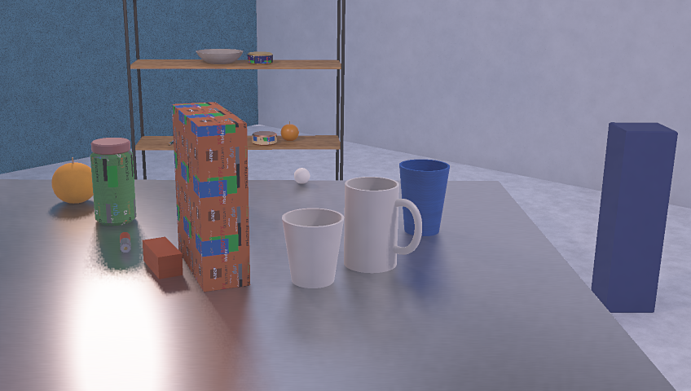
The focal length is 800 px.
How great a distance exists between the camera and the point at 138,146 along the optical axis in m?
2.68

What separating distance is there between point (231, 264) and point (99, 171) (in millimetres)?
328

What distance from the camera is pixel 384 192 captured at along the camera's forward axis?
3.328ft

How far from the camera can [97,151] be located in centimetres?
117.9

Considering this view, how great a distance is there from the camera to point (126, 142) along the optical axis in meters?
1.19

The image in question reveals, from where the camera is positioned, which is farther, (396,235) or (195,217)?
(396,235)

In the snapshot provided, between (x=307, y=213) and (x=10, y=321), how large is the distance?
0.37 meters

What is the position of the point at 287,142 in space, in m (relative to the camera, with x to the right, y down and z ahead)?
(-0.202, -0.185, 2.773)

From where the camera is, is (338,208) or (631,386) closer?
(631,386)

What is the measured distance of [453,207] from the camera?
1.33 metres

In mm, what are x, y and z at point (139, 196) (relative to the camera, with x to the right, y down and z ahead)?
(-350, 2, 1363)

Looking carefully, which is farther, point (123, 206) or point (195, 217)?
point (123, 206)

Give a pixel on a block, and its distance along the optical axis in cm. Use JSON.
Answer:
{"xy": [162, 257], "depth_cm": 100.7}

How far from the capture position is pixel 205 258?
37.93 inches

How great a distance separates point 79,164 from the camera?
130.7 cm

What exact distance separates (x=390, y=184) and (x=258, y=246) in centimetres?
21.4

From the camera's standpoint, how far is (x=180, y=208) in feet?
3.50

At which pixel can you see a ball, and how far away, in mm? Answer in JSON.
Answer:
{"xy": [301, 175], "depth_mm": 1439}

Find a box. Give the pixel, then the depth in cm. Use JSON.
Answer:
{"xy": [212, 194], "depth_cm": 94.5}

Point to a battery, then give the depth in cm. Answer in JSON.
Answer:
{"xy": [125, 242], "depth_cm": 110.0}
